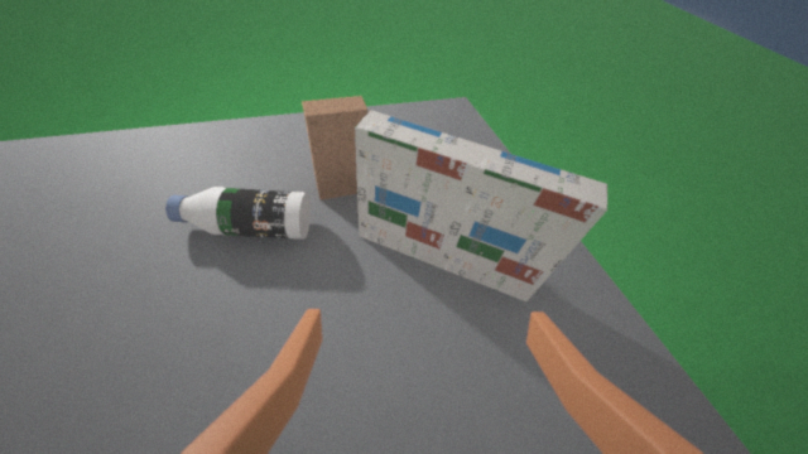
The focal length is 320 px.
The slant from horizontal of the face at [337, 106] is 2 deg.
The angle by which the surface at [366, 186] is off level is 90 deg.
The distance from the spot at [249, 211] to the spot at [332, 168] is 10.5 centimeters.
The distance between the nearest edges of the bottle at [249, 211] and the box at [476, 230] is 6.1 centimeters.
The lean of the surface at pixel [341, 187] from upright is 0 deg.
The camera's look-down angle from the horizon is 51 deg.
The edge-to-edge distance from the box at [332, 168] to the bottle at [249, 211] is 2.4 centimeters.
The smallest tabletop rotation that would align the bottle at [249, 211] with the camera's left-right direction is 0 deg.
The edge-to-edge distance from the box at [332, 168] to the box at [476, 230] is 4.7 centimeters.
